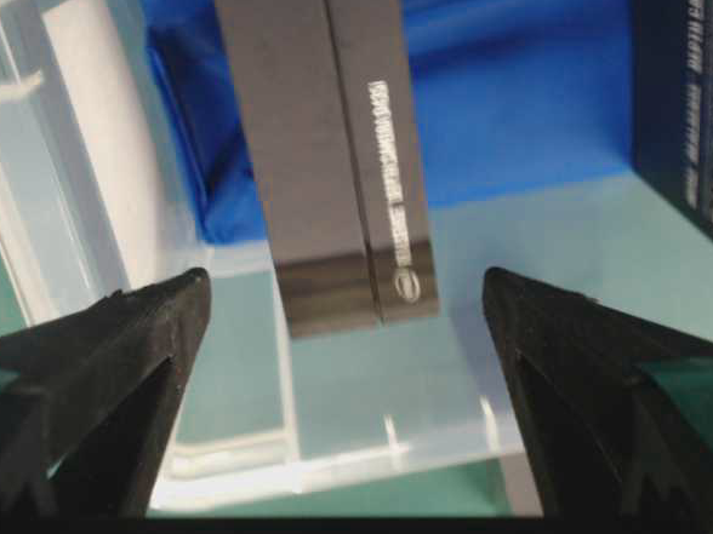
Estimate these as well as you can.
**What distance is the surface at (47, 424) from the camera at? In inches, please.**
Roughly 3.8 inches from the viewpoint.

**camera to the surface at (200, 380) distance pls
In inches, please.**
It's about 10.5 inches away.

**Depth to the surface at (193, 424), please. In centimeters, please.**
Somewhere near 24.4 centimeters.

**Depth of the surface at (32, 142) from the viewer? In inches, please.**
Around 7.1 inches.

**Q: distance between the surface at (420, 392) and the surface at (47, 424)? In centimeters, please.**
I'd say 17.1 centimeters.

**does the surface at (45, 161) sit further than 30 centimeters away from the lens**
No.

